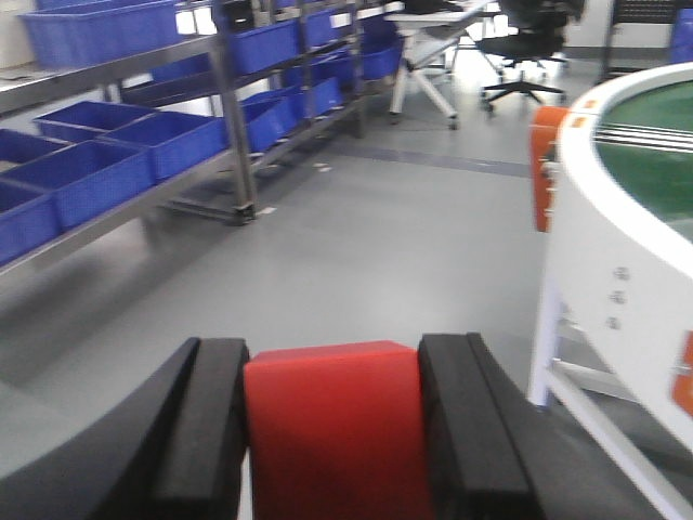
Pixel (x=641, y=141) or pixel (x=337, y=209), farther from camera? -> pixel (x=337, y=209)
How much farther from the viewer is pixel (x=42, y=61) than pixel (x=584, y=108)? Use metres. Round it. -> 0.7m
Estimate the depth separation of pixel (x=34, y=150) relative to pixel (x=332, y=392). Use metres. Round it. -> 2.1m
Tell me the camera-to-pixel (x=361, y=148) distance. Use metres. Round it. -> 3.5m
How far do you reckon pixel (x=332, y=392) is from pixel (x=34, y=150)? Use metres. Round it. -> 2.5m
